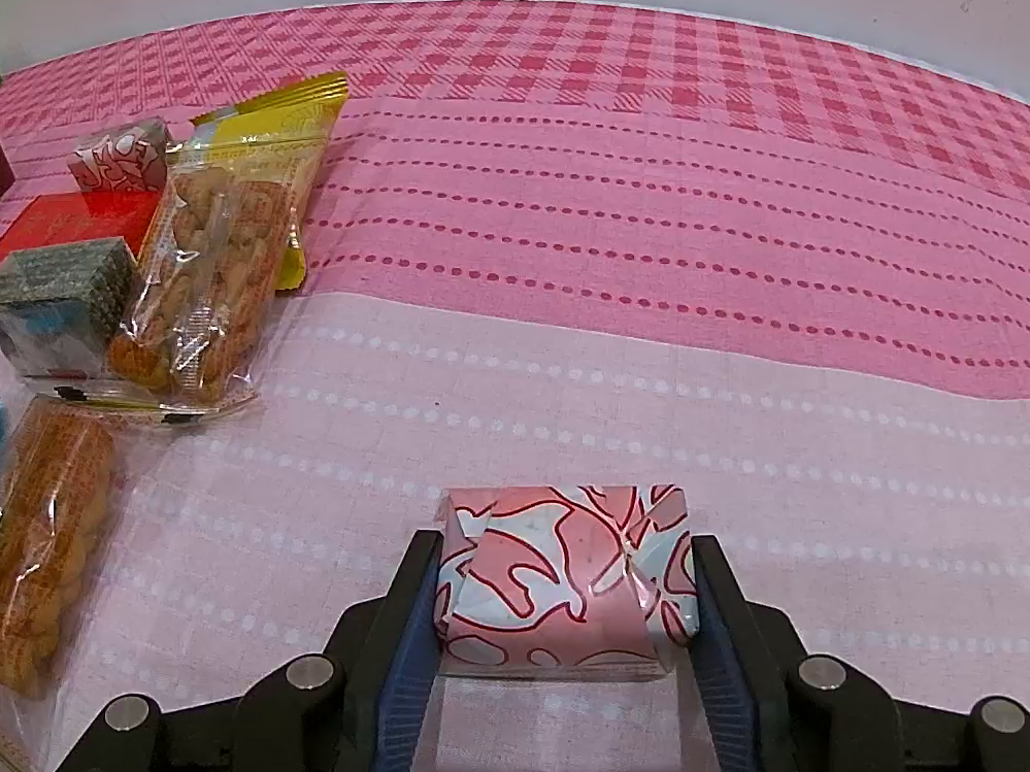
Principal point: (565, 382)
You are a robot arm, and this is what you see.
What are the coordinates, in inches, of the red packet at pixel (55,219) in a camera-centered frame with axes x forward, y right, z up?
(7.5, -8.1, 2.7)
